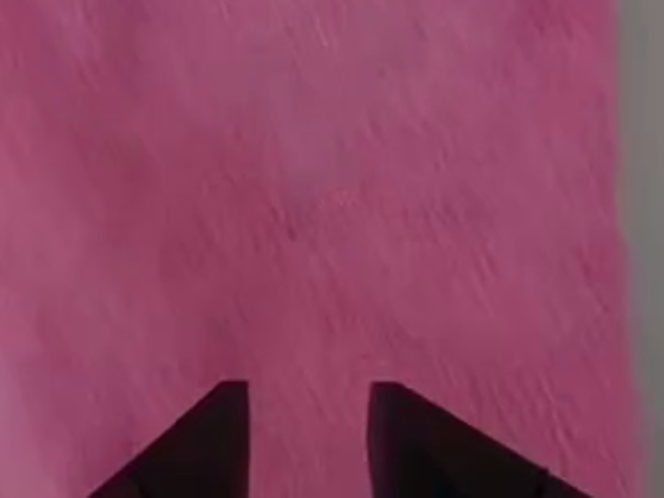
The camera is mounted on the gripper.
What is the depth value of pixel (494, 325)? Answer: 5.2in
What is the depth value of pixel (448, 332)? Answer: 5.2in
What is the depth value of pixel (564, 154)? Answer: 5.4in
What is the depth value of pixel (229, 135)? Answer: 5.6in
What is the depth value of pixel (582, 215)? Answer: 5.3in
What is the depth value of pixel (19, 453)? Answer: 5.2in
